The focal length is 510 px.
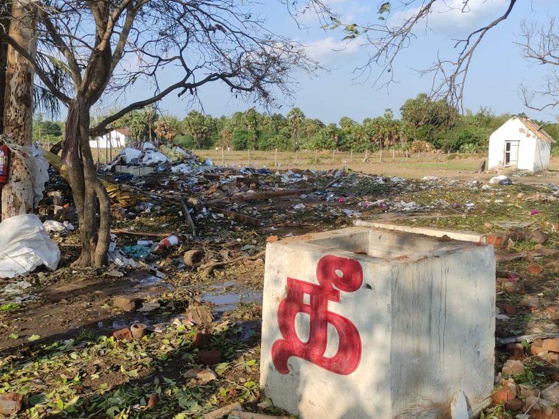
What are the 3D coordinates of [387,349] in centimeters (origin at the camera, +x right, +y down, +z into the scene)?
(49, 63, 232)

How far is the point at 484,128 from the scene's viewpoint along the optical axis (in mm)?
44363

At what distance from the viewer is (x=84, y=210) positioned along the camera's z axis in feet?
19.1

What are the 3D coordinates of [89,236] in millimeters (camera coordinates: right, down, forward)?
(-2172, 306, 5846)

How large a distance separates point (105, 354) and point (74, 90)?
324 cm

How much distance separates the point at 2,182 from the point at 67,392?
189 inches

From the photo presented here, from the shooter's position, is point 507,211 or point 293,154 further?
point 293,154

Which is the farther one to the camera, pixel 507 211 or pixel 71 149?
pixel 507 211

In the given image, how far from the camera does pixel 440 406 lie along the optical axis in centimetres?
262

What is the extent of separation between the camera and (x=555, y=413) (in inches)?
105

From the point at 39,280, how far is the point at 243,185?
8.77 metres

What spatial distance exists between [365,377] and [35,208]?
7.55 meters

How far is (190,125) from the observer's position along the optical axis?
5170cm

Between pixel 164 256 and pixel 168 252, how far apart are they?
158mm

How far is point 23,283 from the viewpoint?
522 cm

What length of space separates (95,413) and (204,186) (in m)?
11.0

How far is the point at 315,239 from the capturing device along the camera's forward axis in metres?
3.07

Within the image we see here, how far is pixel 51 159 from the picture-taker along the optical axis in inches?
245

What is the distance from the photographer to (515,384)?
9.92 feet

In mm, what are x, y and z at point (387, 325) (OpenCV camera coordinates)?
(486, 524, 2319)

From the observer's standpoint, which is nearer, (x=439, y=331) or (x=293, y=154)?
(x=439, y=331)

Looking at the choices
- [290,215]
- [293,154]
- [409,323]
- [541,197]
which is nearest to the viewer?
[409,323]

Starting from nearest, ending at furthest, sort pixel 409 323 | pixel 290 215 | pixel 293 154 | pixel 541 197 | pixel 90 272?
1. pixel 409 323
2. pixel 90 272
3. pixel 290 215
4. pixel 541 197
5. pixel 293 154
